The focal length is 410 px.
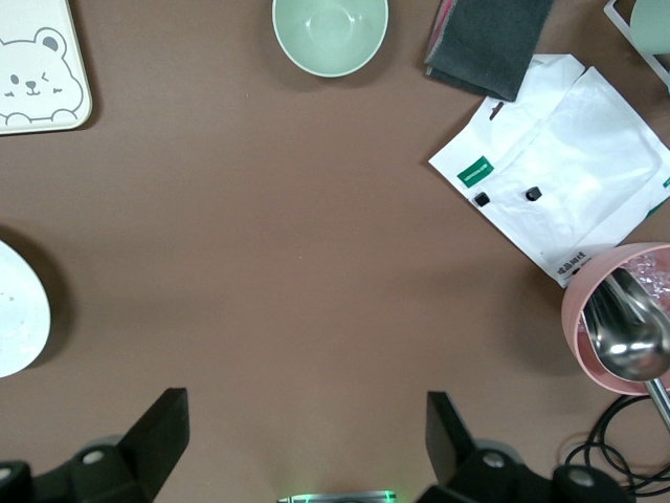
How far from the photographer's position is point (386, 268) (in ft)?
1.809

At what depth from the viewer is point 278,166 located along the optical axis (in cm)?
51.0

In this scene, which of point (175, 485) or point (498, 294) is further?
point (175, 485)

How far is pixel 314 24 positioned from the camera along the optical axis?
456 mm

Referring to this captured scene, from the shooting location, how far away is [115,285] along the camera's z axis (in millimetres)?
553

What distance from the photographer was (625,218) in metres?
0.527

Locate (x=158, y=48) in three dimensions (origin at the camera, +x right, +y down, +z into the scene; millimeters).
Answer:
(-209, -239, 469)

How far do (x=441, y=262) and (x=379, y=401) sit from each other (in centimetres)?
23.5

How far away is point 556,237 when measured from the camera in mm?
535

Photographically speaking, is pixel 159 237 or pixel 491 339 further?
pixel 491 339

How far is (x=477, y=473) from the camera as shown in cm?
9.9

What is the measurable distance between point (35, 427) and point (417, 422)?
58.9 cm

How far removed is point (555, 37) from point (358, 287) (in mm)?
388

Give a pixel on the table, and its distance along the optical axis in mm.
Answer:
(305, 441), 632 mm

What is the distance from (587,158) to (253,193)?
16.77 inches

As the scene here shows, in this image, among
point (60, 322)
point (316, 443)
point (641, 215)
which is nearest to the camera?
point (641, 215)

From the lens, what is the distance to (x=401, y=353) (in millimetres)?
589

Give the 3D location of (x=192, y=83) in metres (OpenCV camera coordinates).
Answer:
(-0.174, -0.203, 0.481)
